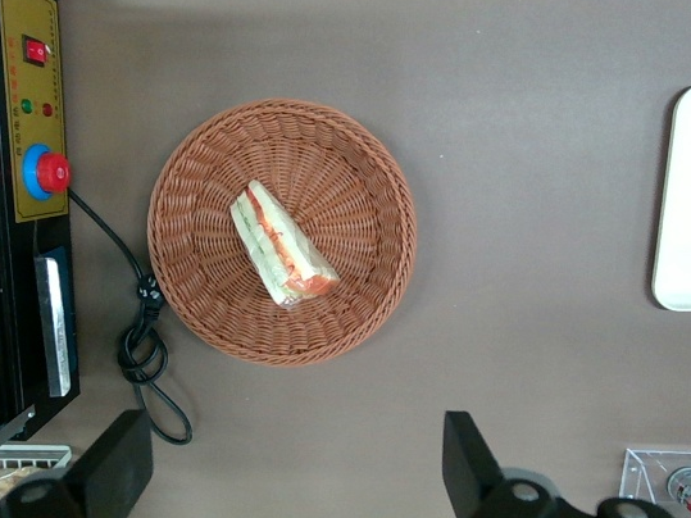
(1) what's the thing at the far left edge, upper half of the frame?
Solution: It's a black machine with a yellow control panel that has a red button and a switch on it.
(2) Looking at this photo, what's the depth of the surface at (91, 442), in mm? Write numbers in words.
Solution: six hundred forty-seven millimetres
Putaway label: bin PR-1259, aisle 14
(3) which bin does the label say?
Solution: The label says bin PR-1259.
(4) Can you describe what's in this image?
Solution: A wrapped sandwich sits in a round wicker basket on a grey surface, with a black and yellow control box and its bundled cable on the left, a white object at the right edge, and black gripper fingers at the bottom.
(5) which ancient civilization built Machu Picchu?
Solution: Machu Picchu was built by the Inca.
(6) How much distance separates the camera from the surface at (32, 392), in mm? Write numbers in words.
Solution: five hundred eleven millimetres
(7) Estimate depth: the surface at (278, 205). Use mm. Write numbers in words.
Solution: five hundred forty-four millimetres
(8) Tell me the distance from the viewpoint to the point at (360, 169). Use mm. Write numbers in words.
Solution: five hundred fifty-eight millimetres
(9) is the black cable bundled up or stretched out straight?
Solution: Bundled up
